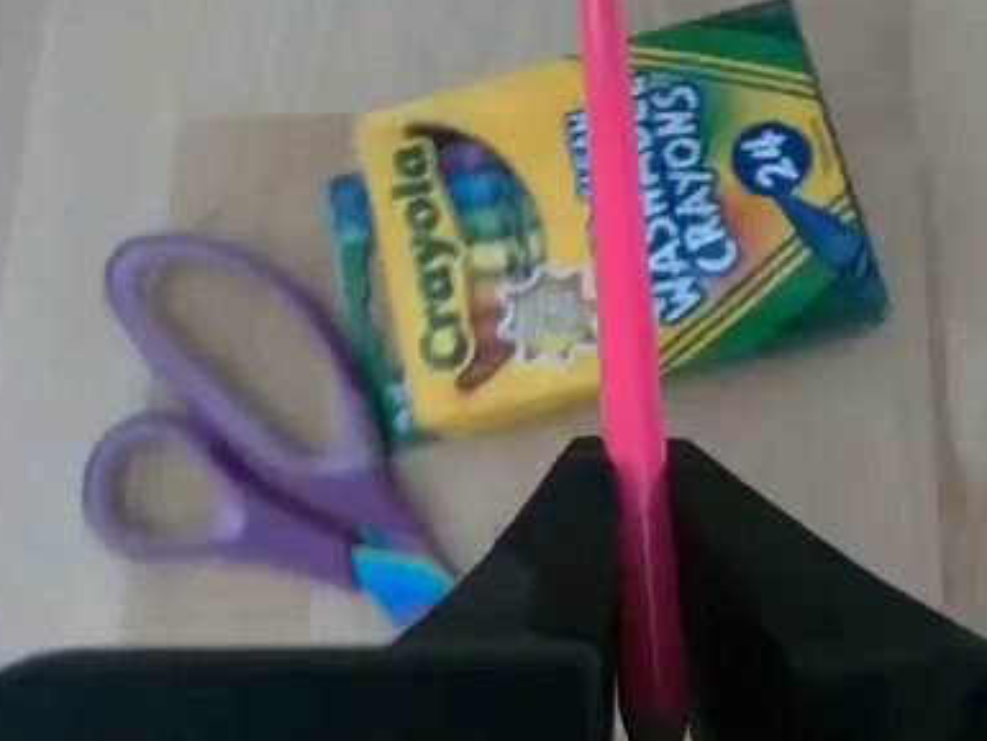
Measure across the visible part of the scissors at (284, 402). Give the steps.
Real span ≈ 6.3 cm
Edges: (245, 563), (310, 296)
Span in pixels = √((310 - 245)² + (563 - 296)²) = 275 px
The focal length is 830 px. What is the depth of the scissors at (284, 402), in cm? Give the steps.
Distance from the camera = focal length × real span / span in pixels = 830 × 6.3 / 275 = 19.0 cm
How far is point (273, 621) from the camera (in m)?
0.190
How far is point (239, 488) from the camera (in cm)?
18.8
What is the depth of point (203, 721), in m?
0.036
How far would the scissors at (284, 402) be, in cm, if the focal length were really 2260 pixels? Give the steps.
Distance from the camera = focal length × real span / span in pixels = 2260 × 6.3 / 275 = 51.8 cm
